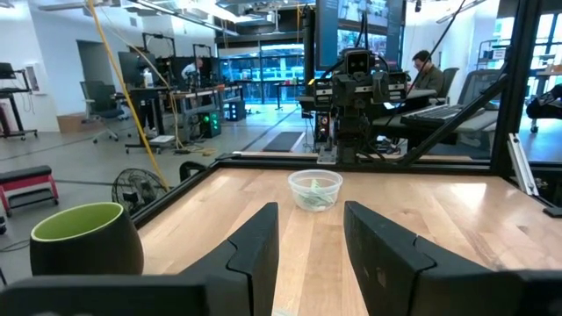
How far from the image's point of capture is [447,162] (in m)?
0.755

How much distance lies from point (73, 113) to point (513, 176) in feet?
23.169

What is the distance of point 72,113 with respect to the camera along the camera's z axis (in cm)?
572.8

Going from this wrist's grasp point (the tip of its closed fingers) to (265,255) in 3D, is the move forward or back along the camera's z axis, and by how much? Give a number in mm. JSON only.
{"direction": "back", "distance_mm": 37}

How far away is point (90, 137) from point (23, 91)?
1346 mm

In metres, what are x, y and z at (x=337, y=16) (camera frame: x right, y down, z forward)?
(0.241, -0.643, 1.254)

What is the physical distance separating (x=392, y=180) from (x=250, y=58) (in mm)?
5519

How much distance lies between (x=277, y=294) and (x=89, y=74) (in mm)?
7031

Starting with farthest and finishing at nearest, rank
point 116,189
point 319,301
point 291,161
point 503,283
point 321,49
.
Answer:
point 116,189
point 321,49
point 291,161
point 319,301
point 503,283

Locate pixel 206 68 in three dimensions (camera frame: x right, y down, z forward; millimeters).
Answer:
(-1465, -1767, 5430)

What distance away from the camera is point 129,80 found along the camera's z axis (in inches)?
175.44

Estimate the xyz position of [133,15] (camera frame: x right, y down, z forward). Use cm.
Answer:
(-284.9, -276.5, 533.4)

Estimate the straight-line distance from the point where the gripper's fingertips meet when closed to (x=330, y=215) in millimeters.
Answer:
430

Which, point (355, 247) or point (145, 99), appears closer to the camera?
point (355, 247)

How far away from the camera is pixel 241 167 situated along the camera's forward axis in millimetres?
824

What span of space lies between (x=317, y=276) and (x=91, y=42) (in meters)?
7.164

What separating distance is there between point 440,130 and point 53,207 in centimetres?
338.5

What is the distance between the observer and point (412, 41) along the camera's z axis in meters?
4.673

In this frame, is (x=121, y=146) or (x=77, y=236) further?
(x=121, y=146)

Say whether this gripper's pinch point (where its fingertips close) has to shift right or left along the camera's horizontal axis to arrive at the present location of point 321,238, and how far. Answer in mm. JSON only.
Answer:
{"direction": "right", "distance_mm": 51}

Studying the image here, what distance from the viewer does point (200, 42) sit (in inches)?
227.33

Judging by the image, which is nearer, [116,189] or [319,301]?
[319,301]

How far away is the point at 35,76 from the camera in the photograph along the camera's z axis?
17.545 ft

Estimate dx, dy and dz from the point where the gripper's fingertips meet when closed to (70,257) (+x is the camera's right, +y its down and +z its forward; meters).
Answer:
(-0.219, 0.076, 0.167)

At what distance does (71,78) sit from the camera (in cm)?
563.3

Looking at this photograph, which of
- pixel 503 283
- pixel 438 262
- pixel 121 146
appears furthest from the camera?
pixel 121 146

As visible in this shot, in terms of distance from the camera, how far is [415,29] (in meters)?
4.626
